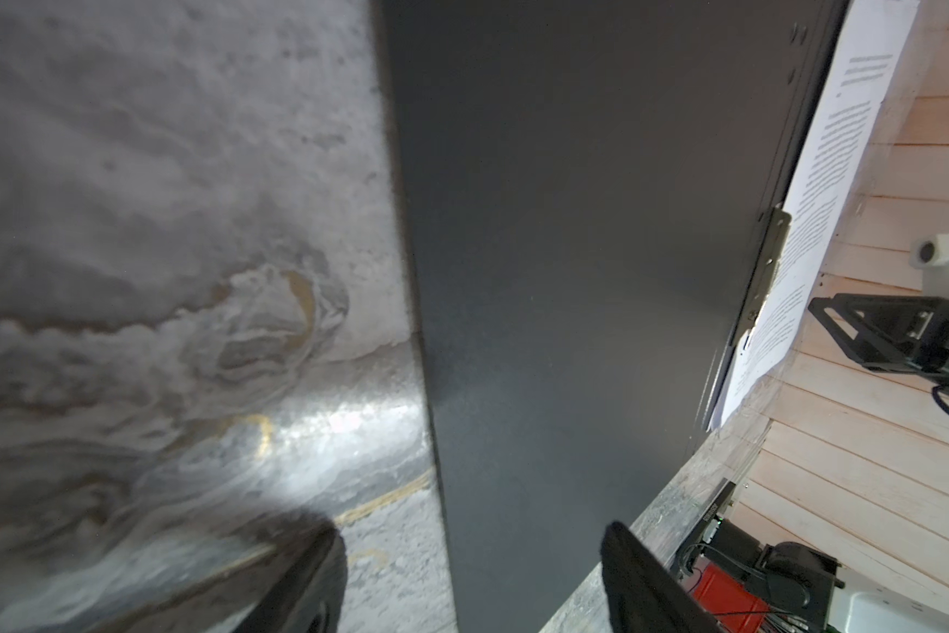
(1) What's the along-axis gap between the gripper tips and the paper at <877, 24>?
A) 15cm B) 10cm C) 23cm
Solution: C
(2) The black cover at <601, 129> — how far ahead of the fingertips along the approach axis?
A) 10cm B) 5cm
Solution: B
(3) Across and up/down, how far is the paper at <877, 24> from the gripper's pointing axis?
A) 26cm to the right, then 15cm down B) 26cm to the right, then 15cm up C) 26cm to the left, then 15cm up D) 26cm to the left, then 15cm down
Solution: B
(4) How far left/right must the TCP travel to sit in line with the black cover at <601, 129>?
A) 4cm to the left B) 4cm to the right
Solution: B
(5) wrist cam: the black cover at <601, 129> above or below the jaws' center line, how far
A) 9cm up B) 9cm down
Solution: A
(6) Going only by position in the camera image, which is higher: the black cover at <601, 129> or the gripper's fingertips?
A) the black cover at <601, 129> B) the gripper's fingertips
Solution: A
